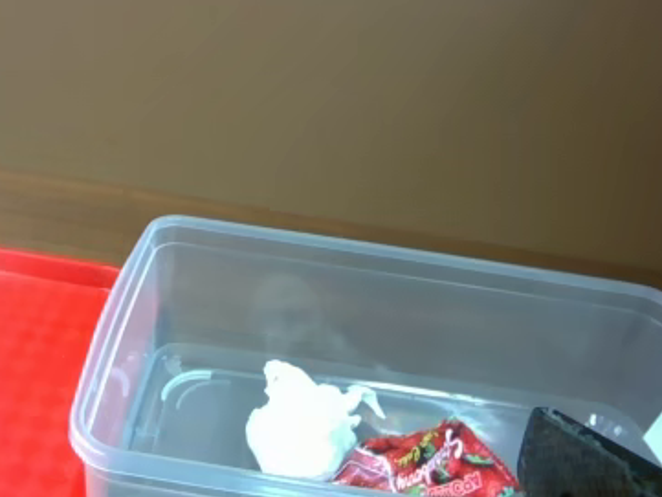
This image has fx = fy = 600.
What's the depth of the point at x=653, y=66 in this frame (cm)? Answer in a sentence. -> From the viewpoint of this photo, the point at x=653, y=66 is 58.1cm away.
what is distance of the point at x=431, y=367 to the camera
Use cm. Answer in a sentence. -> The point at x=431, y=367 has a depth from the camera of 38.4cm.
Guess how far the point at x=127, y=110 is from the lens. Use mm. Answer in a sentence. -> The point at x=127, y=110 sits 557mm from the camera.
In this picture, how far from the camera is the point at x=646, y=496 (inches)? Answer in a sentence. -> Relative to the camera, the point at x=646, y=496 sits at a depth of 3.0in.
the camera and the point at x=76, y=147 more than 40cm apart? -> yes
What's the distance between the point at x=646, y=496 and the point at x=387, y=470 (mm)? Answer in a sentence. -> The point at x=646, y=496 and the point at x=387, y=470 sit about 252mm from each other.
